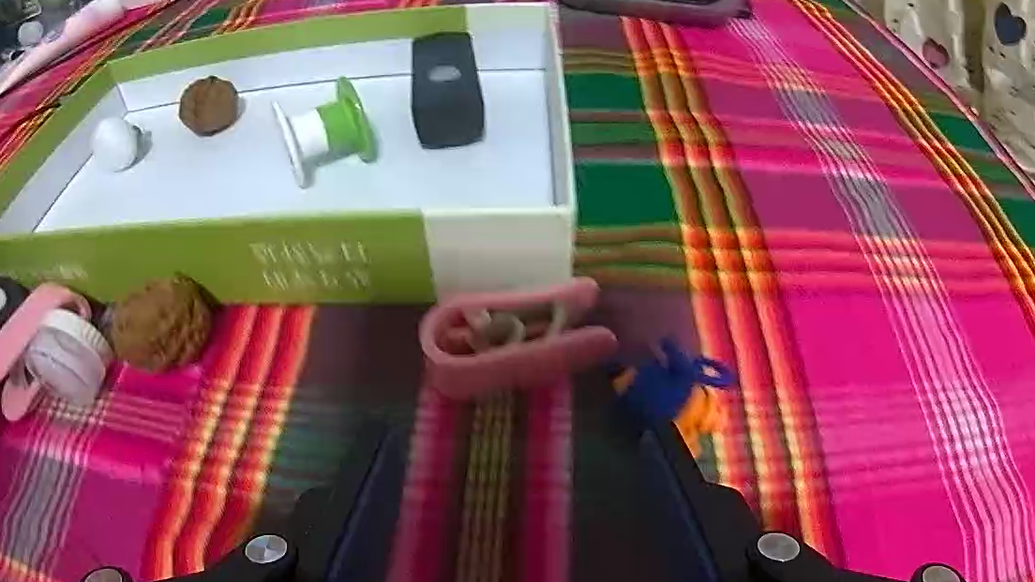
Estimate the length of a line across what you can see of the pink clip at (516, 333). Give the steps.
Real size ≈ 2.3 cm
Opposite edges: (507, 293), (528, 384)
Size in the image = √((528 - 507)² + (384 - 293)²) = 93 px
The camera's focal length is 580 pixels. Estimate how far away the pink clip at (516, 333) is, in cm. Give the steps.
Depth = focal length × real size / size in the image = 580 × 2.3 / 93 = 14.3 cm
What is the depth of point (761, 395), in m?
0.144
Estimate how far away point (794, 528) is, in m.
0.118
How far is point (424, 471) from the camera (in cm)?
13.3
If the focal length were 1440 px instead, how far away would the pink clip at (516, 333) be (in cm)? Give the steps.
Depth = focal length × real size / size in the image = 1440 × 2.3 / 93 = 35.6 cm
